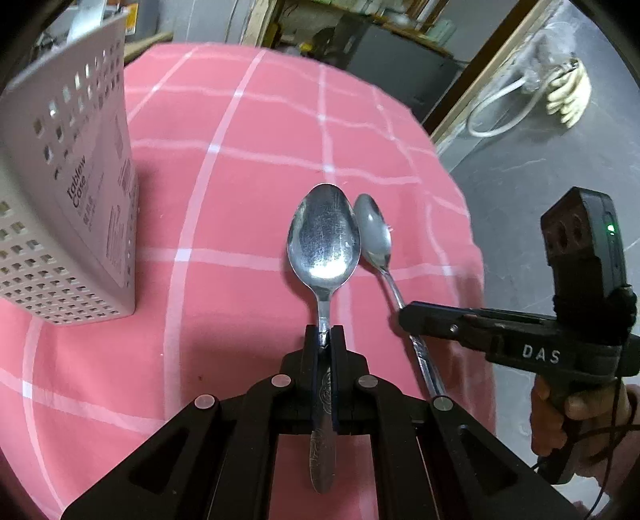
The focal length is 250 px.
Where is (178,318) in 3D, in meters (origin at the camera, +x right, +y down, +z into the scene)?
(-0.081, 0.028, 0.121)

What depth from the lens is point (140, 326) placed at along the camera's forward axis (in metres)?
0.110

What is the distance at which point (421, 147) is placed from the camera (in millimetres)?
318

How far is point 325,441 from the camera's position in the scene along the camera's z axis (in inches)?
3.85

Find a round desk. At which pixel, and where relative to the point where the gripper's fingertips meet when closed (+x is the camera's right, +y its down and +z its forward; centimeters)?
(247,168), offset (-6.0, -11.8, 5.2)

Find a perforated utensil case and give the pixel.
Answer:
(67, 208)

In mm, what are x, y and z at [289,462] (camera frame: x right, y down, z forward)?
(-18, 108, 106)

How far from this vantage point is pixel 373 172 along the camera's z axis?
236 millimetres

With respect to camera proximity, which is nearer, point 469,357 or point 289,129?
point 469,357

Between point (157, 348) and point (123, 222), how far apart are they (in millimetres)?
74

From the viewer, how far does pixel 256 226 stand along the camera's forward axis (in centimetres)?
16.5

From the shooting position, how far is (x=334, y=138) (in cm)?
24.3

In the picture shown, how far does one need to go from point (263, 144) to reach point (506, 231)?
0.734 m

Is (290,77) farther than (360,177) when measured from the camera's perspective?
Yes

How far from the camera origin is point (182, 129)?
173mm

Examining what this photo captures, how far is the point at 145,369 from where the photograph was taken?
10.1 centimetres

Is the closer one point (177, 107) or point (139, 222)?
point (139, 222)

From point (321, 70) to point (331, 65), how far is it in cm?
97.2

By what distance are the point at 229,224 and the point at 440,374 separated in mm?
193
